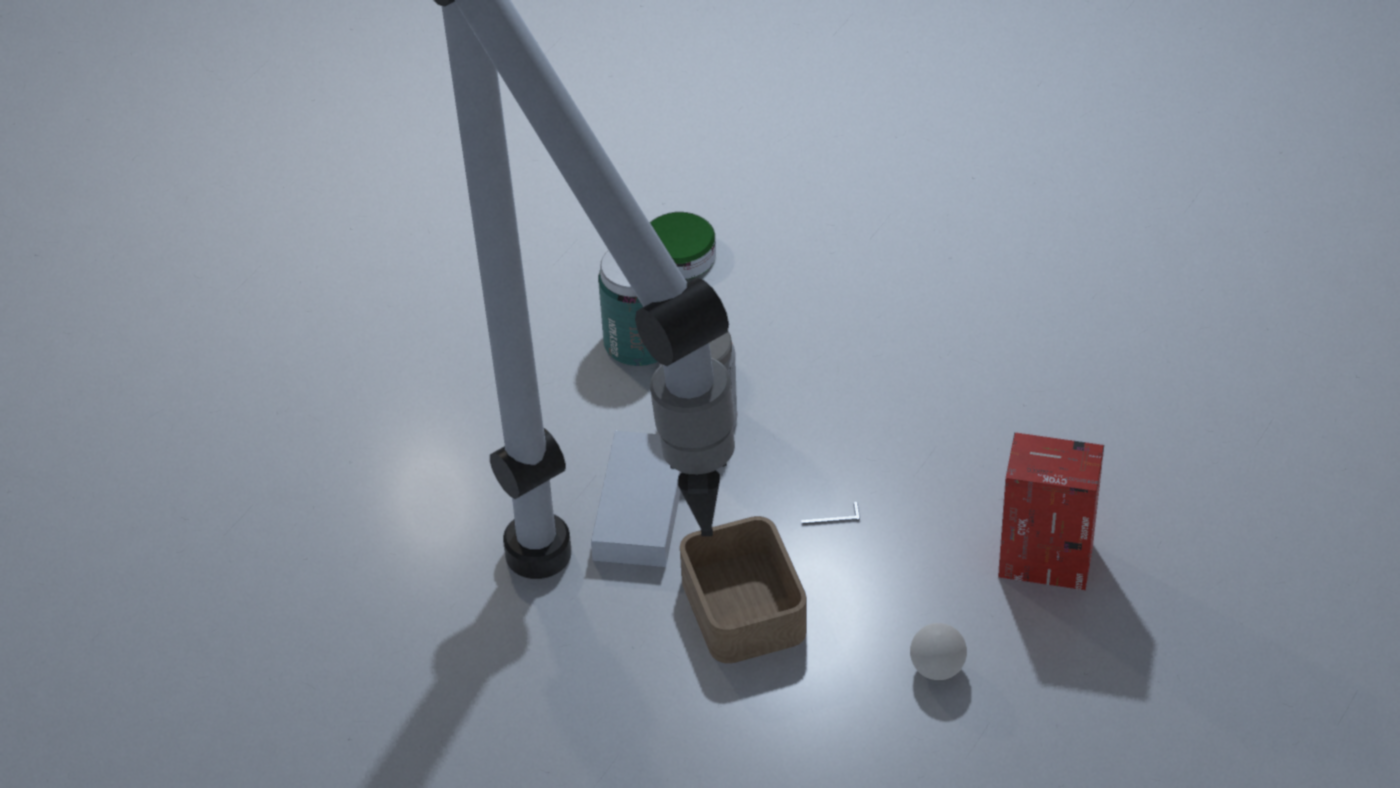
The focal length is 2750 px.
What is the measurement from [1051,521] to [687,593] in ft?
1.25

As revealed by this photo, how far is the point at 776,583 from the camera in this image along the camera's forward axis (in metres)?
2.83

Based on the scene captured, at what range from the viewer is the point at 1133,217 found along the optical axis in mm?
3192

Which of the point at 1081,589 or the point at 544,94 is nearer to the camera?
the point at 544,94

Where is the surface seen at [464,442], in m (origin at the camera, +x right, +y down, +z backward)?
(-0.256, 0.053, -2.986)

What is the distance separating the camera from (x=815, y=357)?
3056mm

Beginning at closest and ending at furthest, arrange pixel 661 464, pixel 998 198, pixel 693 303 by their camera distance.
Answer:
pixel 693 303 → pixel 661 464 → pixel 998 198

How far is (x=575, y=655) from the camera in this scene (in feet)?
9.13

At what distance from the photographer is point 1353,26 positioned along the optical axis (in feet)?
11.19

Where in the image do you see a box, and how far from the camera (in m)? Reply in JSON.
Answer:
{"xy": [1050, 510], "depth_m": 2.740}

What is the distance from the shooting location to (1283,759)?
266.9 centimetres

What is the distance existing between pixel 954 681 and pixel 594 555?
1.311 feet

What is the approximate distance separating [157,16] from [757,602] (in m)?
1.23

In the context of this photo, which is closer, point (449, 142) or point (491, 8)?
point (491, 8)

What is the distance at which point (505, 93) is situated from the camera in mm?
3378

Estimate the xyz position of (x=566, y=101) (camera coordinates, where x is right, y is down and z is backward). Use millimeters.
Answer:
(-111, -243, -2284)

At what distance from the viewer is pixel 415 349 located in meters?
3.08

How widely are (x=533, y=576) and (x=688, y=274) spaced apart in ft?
1.52
